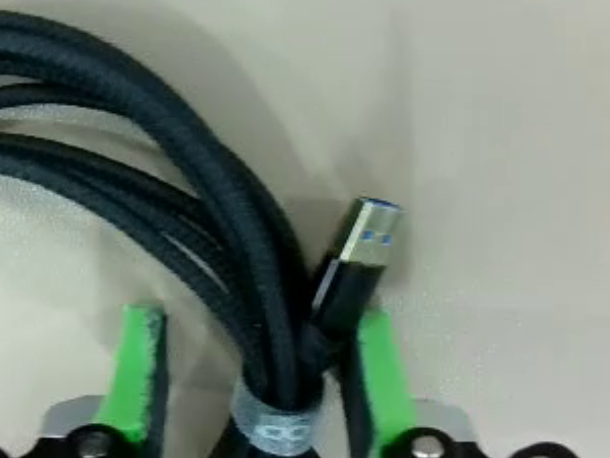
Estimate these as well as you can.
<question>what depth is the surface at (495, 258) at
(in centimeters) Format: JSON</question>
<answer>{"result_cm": 15.2}</answer>
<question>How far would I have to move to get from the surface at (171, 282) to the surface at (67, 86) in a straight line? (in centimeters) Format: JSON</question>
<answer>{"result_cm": 4.6}</answer>
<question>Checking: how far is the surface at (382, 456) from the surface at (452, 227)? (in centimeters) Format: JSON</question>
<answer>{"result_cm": 5.8}</answer>
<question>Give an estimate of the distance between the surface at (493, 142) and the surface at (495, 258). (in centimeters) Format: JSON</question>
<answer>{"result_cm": 2.5}</answer>
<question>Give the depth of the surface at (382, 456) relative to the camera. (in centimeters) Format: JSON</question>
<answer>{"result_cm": 10.6}</answer>
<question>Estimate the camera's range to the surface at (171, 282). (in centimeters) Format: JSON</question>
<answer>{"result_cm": 14.8}</answer>
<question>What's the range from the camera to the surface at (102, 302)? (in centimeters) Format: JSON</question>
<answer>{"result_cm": 14.9}</answer>
